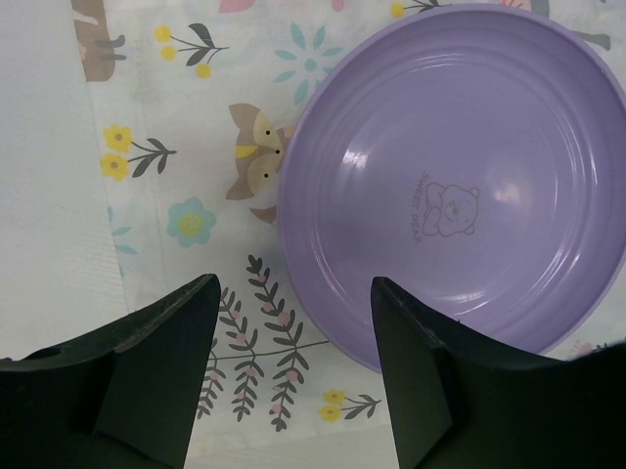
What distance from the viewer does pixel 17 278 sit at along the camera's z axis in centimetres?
20.2

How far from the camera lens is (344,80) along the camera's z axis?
18.7 centimetres

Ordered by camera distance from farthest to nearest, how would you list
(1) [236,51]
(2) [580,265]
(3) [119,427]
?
1. (2) [580,265]
2. (1) [236,51]
3. (3) [119,427]

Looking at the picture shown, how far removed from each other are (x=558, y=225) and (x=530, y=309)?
53mm

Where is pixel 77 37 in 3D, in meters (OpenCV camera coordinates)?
(-0.112, -0.098, 0.183)

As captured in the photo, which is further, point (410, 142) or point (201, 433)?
point (201, 433)

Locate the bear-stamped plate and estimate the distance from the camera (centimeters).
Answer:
(460,186), 21.6 centimeters

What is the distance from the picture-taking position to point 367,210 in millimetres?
213

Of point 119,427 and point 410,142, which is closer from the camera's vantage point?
point 119,427

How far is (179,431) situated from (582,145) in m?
0.245

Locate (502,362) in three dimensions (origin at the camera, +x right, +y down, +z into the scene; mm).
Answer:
(35, 22, 67)

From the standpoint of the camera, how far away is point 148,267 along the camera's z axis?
0.683 ft

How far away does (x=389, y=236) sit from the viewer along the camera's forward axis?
21.8 cm

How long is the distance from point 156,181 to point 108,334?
13.0cm

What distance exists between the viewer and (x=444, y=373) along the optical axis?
73mm

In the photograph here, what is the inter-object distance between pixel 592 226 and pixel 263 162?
193 millimetres

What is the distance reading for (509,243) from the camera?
0.742 feet

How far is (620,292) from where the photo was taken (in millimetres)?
244
